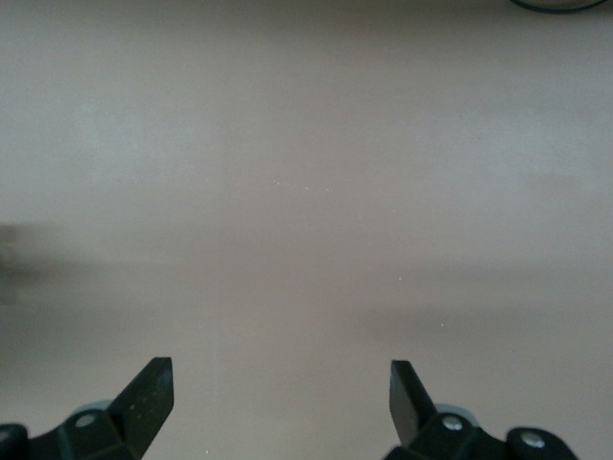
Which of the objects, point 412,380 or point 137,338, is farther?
point 137,338

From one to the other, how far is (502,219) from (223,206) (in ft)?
1.39

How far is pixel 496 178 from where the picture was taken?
554 mm

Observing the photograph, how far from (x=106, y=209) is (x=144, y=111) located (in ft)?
0.51

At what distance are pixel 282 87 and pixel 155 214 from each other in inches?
10.36

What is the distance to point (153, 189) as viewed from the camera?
0.55m

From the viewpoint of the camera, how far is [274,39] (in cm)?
52.9

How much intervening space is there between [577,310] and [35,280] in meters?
0.84

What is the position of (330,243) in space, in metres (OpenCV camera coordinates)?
(0.036, 0.020, 0.560)

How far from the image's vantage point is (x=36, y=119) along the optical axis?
0.54 metres

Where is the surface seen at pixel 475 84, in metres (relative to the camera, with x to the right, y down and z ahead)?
(0.247, -0.212, 0.539)

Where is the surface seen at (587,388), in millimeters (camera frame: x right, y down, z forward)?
(454, 256, 590)

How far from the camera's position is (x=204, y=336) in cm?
57.2

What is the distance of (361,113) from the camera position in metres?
0.54

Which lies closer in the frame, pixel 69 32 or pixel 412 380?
pixel 412 380

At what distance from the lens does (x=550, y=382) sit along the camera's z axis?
58.8 centimetres

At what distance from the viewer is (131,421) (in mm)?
117

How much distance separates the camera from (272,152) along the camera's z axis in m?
0.55

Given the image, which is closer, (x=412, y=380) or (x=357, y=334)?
(x=412, y=380)

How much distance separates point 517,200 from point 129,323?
24.49 inches

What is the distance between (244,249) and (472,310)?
36.6 centimetres
